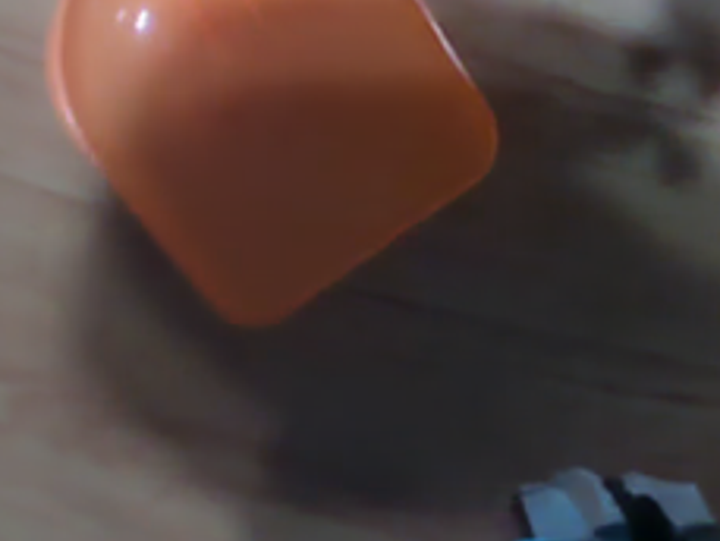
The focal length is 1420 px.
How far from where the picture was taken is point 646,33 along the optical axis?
40.5 centimetres

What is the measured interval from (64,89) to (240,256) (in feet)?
0.223

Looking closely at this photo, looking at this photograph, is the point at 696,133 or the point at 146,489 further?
the point at 146,489

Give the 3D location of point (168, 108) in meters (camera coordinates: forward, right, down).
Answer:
(0.398, -0.054, -0.046)

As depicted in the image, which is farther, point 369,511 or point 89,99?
point 369,511

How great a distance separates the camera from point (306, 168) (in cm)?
39.6

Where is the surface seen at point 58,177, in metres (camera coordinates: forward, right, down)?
(0.423, -0.090, -0.028)

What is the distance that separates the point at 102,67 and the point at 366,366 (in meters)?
0.122

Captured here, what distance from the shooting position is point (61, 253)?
43.0cm

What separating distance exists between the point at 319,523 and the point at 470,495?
49mm

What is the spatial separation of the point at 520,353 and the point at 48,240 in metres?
0.147

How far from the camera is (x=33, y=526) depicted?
460mm

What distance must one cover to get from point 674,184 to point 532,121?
0.152ft

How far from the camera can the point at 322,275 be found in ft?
1.331

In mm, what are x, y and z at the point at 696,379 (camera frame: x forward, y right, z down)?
(438, 103, 33)

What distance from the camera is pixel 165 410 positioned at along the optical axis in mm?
446

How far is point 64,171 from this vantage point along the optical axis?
422 mm

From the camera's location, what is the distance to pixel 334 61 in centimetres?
38.4

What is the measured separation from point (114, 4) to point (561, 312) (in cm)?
16.1

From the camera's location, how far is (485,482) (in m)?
0.451

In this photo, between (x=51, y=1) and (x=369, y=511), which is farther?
(x=369, y=511)
